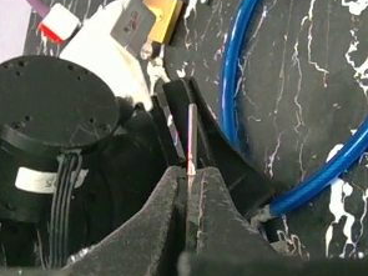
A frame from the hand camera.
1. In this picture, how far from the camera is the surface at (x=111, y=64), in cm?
Somewhere near 30.9 centimeters.
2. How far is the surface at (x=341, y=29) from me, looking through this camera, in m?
Somewhere near 0.378 meters.
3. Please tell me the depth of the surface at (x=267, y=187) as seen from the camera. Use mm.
It's roughly 389 millimeters from the lens.
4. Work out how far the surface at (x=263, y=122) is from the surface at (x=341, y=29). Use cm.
About 9.3 centimeters, straight-line.
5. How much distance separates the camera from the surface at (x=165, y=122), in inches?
Estimated at 13.2 inches.
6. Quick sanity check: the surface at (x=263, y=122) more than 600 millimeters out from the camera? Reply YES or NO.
NO.
